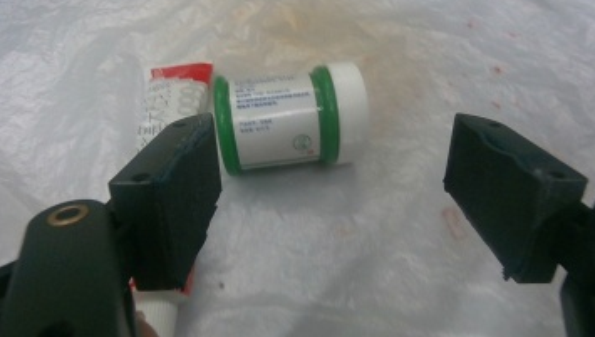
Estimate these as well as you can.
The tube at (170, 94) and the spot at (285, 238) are three inches apart.
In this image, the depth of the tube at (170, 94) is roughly six inches.
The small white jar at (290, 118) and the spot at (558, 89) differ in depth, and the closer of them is the small white jar at (290, 118).
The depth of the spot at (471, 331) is five inches.
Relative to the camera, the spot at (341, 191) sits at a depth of six inches.
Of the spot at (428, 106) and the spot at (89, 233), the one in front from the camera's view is the spot at (89, 233).
